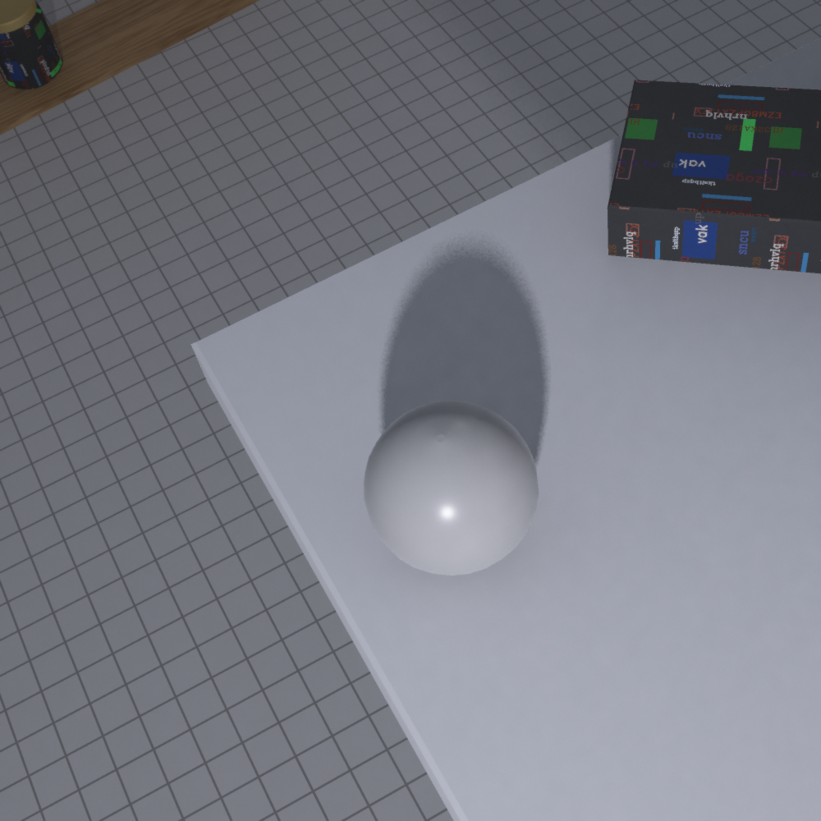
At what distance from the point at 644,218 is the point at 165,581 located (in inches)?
37.61

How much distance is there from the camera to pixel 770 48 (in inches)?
66.60

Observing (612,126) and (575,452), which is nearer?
(575,452)

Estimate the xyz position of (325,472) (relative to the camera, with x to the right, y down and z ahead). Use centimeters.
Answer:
(-3.1, 2.2, 47.2)

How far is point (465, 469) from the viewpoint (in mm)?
400

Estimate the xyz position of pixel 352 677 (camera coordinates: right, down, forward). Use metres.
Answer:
(-0.055, 0.256, 1.259)

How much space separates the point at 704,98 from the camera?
0.52 metres

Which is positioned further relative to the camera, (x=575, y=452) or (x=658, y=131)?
(x=658, y=131)

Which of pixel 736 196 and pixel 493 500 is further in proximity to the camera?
pixel 736 196

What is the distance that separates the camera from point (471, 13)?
1.81 metres

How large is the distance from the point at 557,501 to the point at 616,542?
25mm

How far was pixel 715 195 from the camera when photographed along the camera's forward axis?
48.7 cm

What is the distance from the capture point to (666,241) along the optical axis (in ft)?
1.64

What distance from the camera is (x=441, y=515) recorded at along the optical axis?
1.314 ft

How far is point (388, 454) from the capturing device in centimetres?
41.1

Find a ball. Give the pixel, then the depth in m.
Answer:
(451, 488), 0.399 m

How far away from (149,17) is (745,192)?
5.143 ft

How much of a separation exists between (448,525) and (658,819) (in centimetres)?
10.6
